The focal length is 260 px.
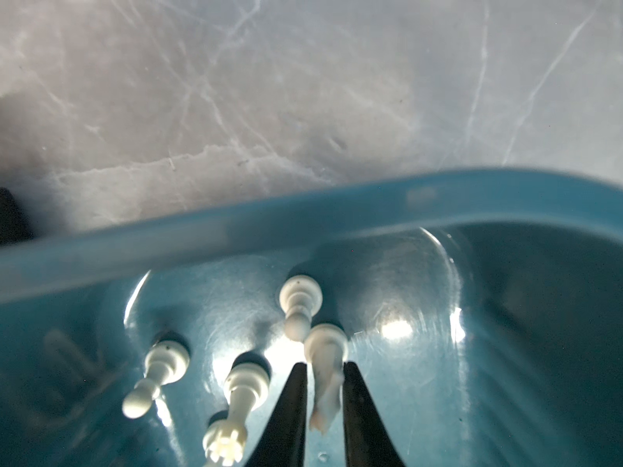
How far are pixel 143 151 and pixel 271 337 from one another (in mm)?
79

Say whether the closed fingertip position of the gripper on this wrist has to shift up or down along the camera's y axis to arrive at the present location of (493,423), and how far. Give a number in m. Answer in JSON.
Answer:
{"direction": "down", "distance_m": 0.024}

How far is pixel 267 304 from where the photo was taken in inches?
4.05

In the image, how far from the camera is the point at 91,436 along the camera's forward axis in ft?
0.32

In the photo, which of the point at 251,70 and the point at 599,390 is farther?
the point at 251,70

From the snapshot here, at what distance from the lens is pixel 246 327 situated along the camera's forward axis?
10.6 cm

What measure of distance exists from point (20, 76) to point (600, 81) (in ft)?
0.63

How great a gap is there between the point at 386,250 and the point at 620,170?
9.0 centimetres

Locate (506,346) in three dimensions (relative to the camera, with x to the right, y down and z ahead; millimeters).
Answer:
(67, 36, 88)

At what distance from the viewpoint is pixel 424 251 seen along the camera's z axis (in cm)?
9.5

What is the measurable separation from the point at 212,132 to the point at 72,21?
0.05 m

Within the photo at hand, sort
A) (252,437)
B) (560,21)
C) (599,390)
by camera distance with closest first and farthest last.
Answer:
1. (599,390)
2. (560,21)
3. (252,437)

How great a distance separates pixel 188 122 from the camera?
0.298 feet

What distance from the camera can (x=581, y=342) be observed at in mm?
59

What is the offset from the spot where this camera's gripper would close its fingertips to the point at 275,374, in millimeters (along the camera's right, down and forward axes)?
(-18, 7, 17)

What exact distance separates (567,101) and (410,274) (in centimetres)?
7.7

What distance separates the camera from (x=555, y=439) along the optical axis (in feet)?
0.24

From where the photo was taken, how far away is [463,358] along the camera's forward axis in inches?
4.18

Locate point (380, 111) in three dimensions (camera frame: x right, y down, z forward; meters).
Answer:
(0.024, -0.039, 0.088)

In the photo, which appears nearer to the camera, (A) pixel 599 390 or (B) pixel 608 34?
(A) pixel 599 390

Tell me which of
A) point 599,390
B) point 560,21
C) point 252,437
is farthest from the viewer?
point 252,437

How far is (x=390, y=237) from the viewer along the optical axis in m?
0.09

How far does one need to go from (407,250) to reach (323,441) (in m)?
0.09

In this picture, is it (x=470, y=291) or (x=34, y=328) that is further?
(x=470, y=291)

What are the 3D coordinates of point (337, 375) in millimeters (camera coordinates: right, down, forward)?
(9, 44, 89)

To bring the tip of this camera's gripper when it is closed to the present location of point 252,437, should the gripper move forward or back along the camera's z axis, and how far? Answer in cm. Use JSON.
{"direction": "forward", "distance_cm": 2.5}

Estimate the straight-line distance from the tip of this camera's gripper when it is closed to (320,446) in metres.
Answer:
0.05
